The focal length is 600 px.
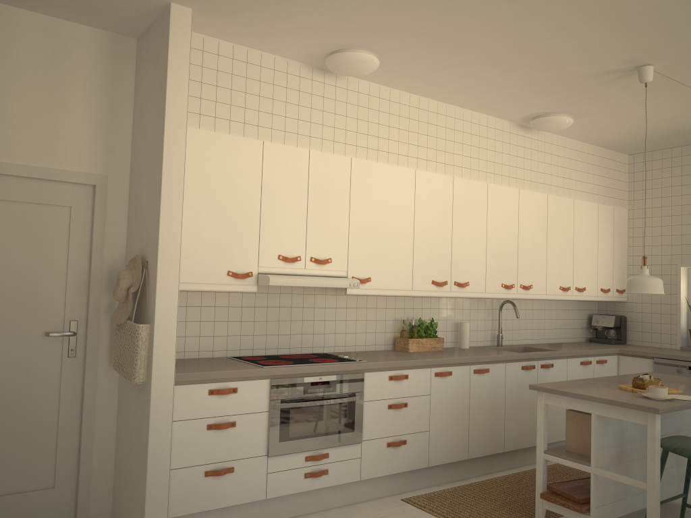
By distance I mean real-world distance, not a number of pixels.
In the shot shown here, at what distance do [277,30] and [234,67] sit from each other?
386 mm

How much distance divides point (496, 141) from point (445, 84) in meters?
0.99

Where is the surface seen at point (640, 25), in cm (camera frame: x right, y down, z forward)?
(161, -125, 327)

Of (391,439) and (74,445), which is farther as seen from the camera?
(391,439)

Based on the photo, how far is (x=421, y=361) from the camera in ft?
13.7

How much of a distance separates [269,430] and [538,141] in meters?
3.55

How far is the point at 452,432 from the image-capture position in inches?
172

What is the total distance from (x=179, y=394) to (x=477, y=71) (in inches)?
110

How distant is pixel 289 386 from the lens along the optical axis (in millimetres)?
3583

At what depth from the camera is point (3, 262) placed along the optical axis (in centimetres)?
327

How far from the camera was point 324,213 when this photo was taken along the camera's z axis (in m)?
4.04

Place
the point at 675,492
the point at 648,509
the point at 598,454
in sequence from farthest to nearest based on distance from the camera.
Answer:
the point at 675,492 > the point at 598,454 > the point at 648,509

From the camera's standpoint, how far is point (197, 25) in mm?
3461

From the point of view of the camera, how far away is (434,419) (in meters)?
4.27

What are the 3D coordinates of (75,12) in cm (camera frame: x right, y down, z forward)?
(-150, -135, 334)

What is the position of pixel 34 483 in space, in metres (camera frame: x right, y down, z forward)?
(-1.73, 1.27, 3.33)

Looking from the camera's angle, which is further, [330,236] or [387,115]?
[387,115]

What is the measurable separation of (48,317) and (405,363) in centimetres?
224

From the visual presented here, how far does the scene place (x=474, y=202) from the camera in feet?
16.0

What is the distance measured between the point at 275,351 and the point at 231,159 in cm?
138

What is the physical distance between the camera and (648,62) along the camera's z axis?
3773 millimetres

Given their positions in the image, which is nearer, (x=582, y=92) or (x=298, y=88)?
(x=298, y=88)

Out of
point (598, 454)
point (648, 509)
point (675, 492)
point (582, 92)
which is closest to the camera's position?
point (648, 509)
